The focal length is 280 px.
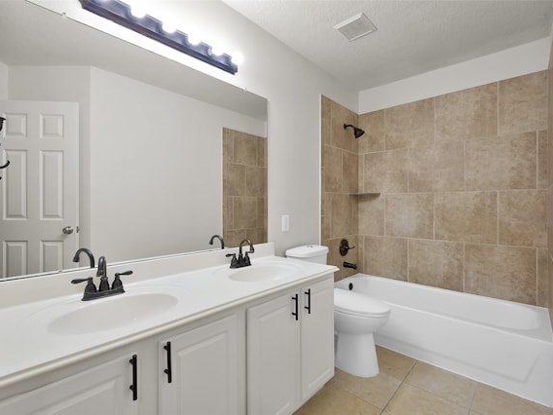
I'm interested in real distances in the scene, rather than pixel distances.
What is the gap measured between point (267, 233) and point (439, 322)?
4.65 feet

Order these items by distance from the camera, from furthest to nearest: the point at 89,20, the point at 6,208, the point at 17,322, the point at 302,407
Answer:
the point at 302,407 → the point at 89,20 → the point at 6,208 → the point at 17,322

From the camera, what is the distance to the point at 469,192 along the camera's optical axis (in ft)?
8.27

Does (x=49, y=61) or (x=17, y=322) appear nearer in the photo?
(x=17, y=322)

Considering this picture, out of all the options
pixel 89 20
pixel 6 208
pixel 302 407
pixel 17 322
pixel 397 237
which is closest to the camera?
pixel 17 322

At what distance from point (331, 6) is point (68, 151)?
5.72 ft

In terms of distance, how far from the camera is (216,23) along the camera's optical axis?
1.74 m

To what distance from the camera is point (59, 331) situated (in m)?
0.94

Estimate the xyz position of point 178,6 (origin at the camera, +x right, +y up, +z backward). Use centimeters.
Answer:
(-55, 112, -155)

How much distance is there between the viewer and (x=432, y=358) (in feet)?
7.11

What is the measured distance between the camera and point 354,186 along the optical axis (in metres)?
3.10

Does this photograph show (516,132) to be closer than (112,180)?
No

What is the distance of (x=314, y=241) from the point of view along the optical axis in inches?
99.3

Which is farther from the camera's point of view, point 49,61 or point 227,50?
point 227,50

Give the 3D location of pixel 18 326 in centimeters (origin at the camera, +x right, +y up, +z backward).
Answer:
(-81, -37, -84)

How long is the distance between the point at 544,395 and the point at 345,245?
161 centimetres

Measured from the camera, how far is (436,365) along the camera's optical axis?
2.15 metres

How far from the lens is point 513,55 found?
2.34m

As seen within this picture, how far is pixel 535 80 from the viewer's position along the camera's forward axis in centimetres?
226

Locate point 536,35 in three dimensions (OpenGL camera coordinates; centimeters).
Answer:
(191, 126, -218)

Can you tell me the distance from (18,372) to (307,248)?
181 centimetres

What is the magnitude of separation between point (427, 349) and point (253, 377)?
1.58 meters

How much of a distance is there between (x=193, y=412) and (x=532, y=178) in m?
2.75
